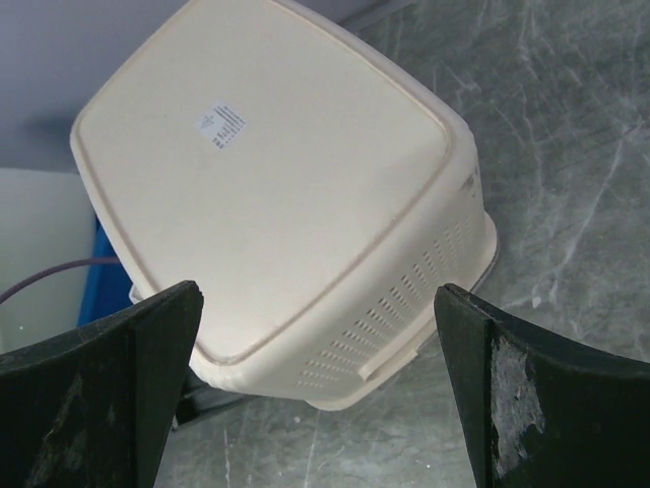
The distance from the camera to the surface at (481, 432) is 107mm.
Comparing the surface at (565, 264) with the surface at (108, 218), the object at greater depth is the surface at (565, 264).
The surface at (103, 16) is at a depth of 493mm.
Along the camera's viewing axis, the surface at (28, 336) is 450mm out.
Going straight from the surface at (218, 18) to the surface at (28, 336) covers 404mm.
Measured from the camera, the surface at (65, 433) is 70mm away.
The depth of the surface at (218, 18) is 344mm.
